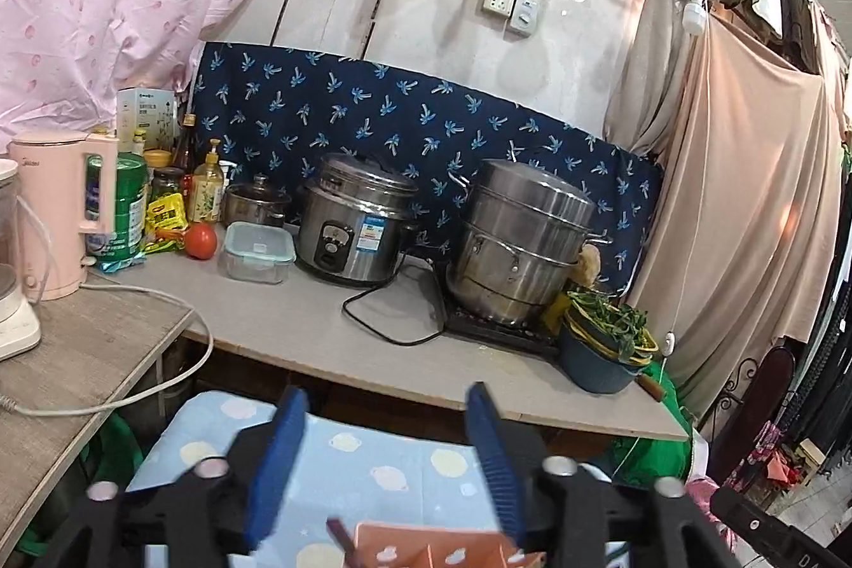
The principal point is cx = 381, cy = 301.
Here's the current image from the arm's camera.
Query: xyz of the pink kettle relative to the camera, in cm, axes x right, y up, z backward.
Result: [-46.7, 10.9, -41.3]
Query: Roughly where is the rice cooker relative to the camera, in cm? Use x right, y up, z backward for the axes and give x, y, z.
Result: [-6.4, 12.2, -80.0]
